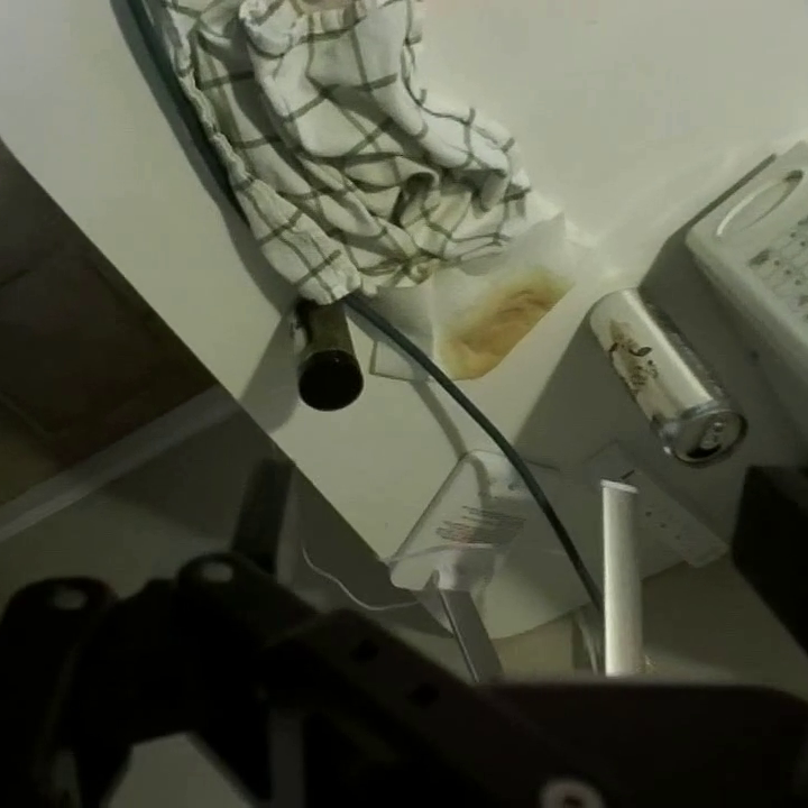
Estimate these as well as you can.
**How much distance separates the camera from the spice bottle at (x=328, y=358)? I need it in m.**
0.552 metres

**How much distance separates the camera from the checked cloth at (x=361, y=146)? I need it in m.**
0.492 metres

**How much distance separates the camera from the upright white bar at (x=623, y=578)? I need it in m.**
0.597 metres

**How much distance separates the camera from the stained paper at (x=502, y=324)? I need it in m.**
0.654 metres

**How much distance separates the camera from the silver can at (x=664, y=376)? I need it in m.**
0.578 metres

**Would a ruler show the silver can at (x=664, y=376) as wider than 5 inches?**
no

